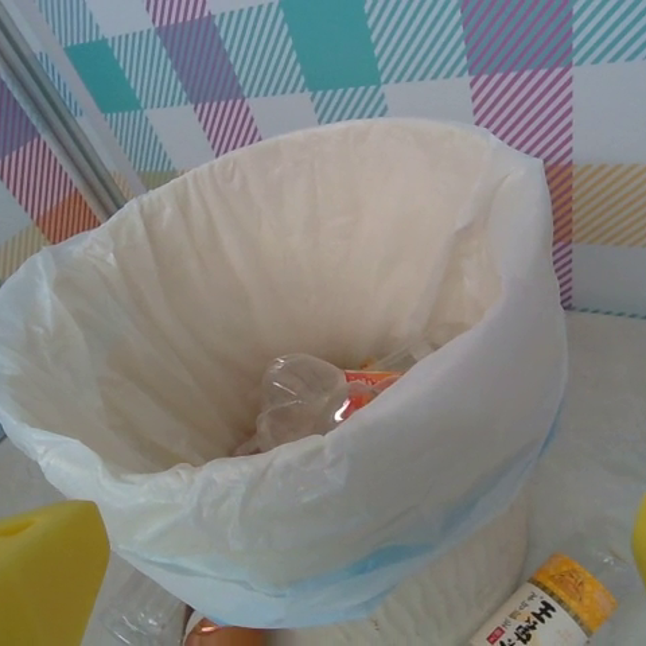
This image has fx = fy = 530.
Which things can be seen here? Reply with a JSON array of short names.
["bin", "bin liner", "clear plastic rubbish", "bottle with yellow and white label", "patterned backdrop", "yellow gripper tips"]
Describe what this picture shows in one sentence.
A lined bin with some clear plastic rubbish inside stands on a pale surface in front of a colourful checked and striped backdrop, with a few items lying beside it and yellow gripper tips at the edges.
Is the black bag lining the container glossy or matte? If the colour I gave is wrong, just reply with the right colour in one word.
White
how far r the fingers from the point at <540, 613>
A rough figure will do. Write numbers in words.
Twenty-nine centimetres
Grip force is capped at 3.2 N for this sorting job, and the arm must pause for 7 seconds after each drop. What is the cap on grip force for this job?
The grip force is capped at 3.2 N.
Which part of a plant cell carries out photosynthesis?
The chloroplast
